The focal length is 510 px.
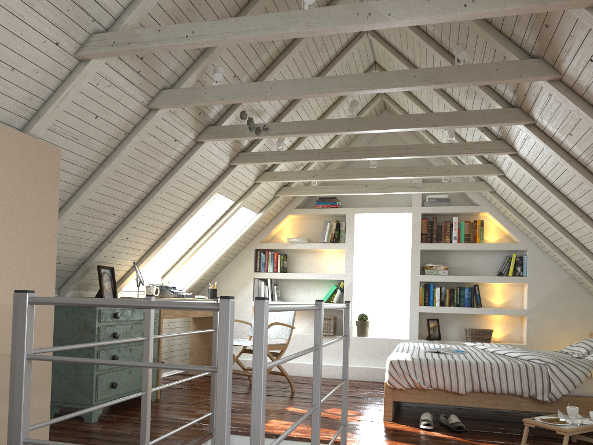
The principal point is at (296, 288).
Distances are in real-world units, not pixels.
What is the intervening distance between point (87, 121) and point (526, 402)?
313cm

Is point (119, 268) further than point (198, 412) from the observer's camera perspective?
Yes

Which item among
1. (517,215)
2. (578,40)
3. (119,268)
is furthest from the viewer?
(517,215)

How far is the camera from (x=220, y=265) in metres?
5.70

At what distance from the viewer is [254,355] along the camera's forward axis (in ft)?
4.59

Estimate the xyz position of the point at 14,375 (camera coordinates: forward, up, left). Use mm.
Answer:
(1596, -273, 885)

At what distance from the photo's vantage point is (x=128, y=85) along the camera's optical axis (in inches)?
103

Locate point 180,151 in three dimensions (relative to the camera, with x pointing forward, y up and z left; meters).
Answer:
(3.41, 0.92, 0.78)

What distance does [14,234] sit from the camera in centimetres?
229

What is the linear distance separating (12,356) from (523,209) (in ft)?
13.5

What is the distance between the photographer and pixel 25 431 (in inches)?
60.0

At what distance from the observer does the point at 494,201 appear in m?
4.99

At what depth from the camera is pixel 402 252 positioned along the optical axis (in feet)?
18.6

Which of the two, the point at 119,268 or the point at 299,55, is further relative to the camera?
the point at 119,268

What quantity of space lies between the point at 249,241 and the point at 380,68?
7.55 ft

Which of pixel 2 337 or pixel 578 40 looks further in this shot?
pixel 2 337

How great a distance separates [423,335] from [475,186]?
1.67m

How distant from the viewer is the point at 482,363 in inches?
133

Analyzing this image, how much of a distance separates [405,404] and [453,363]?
2.84 feet

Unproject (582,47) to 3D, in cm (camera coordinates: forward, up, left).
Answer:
(204, 97, -115)

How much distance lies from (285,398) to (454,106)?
2602 millimetres

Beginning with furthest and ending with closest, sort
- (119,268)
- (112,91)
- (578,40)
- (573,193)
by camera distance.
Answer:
(119,268), (573,193), (112,91), (578,40)

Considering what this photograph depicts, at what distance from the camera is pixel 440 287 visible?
528 cm
